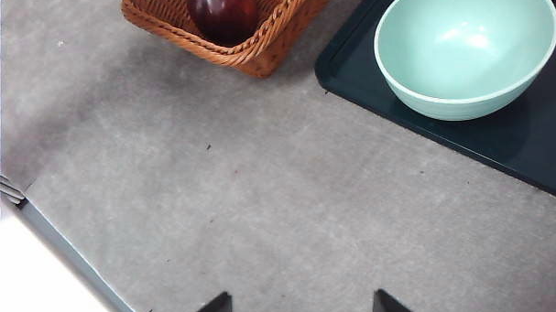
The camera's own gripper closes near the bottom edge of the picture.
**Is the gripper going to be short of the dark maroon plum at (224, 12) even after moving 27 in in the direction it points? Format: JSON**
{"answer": false}

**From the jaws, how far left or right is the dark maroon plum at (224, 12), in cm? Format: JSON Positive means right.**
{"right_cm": -7.1}

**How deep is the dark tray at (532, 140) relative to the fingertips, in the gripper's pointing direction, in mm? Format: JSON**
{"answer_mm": 196}

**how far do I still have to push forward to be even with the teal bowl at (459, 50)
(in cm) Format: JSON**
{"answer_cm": 26.7}

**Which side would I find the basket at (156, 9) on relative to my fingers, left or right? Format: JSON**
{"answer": "left"}

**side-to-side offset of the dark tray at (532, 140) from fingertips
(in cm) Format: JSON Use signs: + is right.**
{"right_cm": 16.9}

